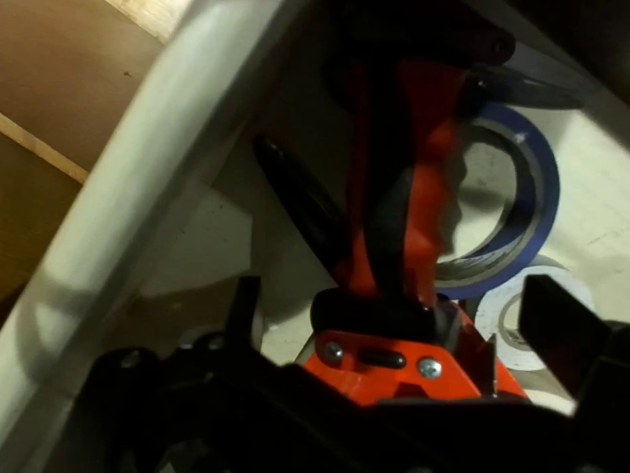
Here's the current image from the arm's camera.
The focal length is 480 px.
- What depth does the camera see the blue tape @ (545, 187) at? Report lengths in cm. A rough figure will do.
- Roughly 22 centimeters from the viewpoint.
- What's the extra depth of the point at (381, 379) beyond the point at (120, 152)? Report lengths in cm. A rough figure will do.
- Roughly 11 centimeters farther from the camera.
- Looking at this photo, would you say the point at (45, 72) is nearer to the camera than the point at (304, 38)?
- no
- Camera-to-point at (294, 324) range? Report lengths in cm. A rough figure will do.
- Roughly 27 centimeters.
